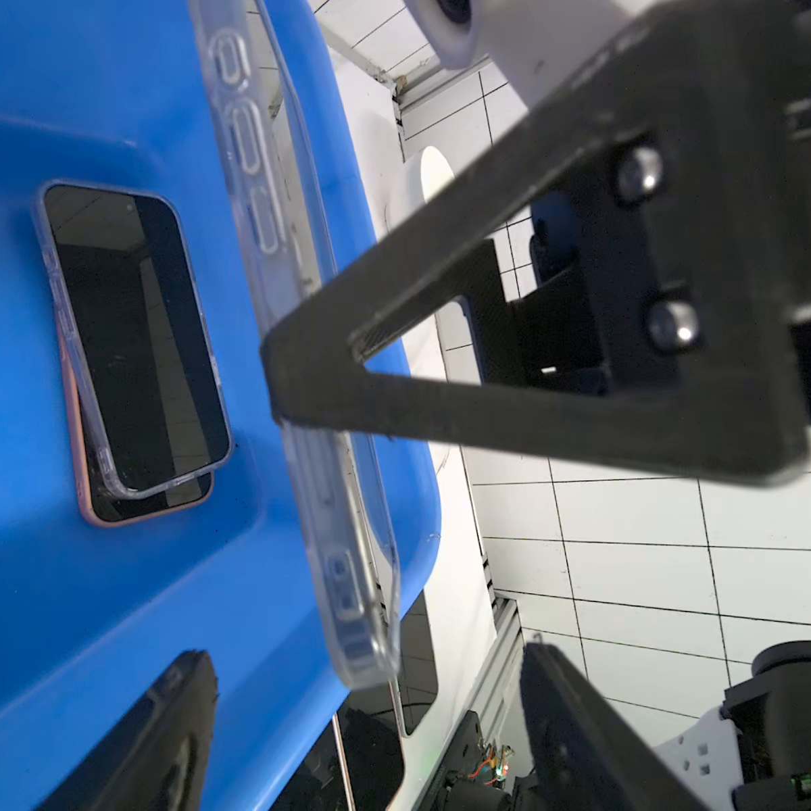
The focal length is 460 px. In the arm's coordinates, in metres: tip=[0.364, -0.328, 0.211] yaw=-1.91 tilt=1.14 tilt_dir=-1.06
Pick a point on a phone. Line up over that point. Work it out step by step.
Phone: at (127, 305)
Spot straight below the gripper: (3, 603)
Offset right in the image ≈ 0.019 m
Offset up in the image ≈ 0.133 m
Image right, in the arm's axes = (cos(yaw), sin(yaw)) = (cos(-1.91), sin(-1.91)) = (-0.333, -0.943)
Image up, in the arm's axes = (-sin(yaw), cos(yaw)) = (0.943, -0.333)
Move = offset right × image right + offset up × image up = 0.019 × (-0.333, -0.943) + 0.133 × (0.943, -0.333) = (0.119, -0.062) m
New position = tip + move = (0.364, -0.328) + (0.119, -0.062) = (0.483, -0.390) m
Distance to move = √(0.119² + (-0.062)²) = 0.134 m
Lined up already (within 0.02 m)? 0.134 ≥ 0.02, so no
